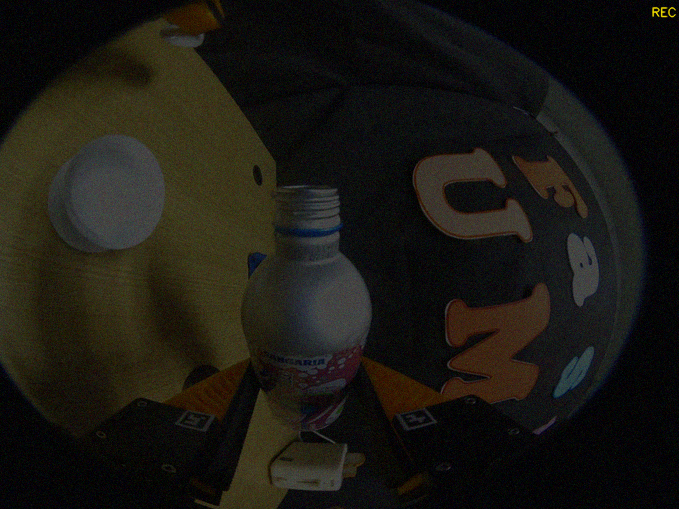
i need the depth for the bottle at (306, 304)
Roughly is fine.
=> ~8 centimetres
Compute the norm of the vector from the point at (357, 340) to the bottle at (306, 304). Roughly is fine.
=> ~3 centimetres
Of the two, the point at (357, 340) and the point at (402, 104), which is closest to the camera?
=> The point at (357, 340)
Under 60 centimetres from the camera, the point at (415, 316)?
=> Yes
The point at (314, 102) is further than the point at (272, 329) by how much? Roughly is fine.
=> ~39 centimetres
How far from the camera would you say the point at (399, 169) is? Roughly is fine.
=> ~45 centimetres
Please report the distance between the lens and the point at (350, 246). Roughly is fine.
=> ~45 centimetres
